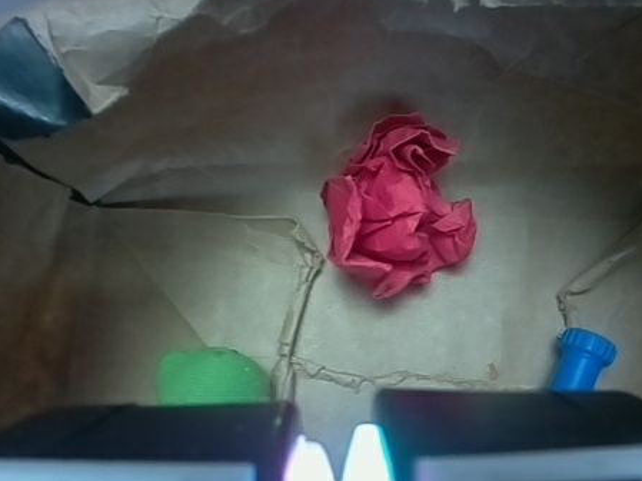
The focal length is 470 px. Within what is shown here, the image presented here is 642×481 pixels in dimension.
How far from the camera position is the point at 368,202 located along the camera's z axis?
15.3 cm

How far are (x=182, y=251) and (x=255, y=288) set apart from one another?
33mm

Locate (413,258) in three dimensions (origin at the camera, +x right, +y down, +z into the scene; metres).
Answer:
(0.031, 0.006, 0.156)

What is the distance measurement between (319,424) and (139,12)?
13.6 cm

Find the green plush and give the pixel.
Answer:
[212,377]

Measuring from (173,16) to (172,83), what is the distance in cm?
4.4

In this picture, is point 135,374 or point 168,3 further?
point 135,374

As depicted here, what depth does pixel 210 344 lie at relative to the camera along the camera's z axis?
172 mm

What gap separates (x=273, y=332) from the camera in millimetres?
172

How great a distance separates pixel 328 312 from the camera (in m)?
0.173

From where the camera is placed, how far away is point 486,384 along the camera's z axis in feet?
0.530

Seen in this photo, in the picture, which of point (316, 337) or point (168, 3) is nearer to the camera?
point (168, 3)

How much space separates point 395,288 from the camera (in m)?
0.156

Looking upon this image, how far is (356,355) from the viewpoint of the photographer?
16.8cm

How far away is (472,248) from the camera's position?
174 millimetres

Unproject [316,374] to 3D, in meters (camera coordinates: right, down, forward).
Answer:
(-0.002, 0.048, 0.168)

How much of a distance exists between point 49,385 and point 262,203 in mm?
103
